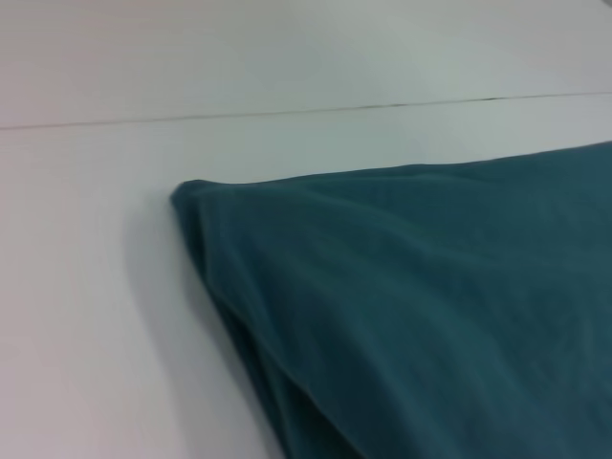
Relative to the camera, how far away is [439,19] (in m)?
0.63

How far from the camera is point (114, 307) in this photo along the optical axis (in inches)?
10.26

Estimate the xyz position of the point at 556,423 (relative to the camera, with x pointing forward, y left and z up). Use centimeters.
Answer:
(28.1, -12.2, -9.1)

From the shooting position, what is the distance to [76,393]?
0.750 feet

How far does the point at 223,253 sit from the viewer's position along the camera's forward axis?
290 mm

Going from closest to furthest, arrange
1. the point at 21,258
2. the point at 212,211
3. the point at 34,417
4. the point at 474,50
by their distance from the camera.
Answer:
the point at 34,417 → the point at 21,258 → the point at 212,211 → the point at 474,50

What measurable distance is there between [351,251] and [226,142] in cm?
11.1

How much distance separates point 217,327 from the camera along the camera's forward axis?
0.27 meters

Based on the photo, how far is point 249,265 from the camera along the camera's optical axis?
0.943ft

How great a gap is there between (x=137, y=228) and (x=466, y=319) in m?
0.18

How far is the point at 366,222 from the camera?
1.123ft

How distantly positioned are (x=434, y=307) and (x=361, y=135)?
0.16 meters

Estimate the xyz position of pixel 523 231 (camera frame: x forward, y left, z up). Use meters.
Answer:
(0.387, -0.148, 0.001)

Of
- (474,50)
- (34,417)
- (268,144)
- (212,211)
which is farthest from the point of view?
(474,50)

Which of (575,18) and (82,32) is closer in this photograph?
(82,32)

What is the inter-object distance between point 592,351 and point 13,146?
13.09 inches

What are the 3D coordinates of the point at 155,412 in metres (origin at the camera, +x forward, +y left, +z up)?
(0.232, 0.057, -0.071)

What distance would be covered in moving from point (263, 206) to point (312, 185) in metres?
0.05

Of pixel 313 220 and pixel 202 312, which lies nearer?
pixel 202 312

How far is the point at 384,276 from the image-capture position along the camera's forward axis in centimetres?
31.4

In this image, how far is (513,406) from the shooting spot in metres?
0.28

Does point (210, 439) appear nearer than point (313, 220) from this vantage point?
Yes

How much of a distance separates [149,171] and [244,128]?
81 millimetres
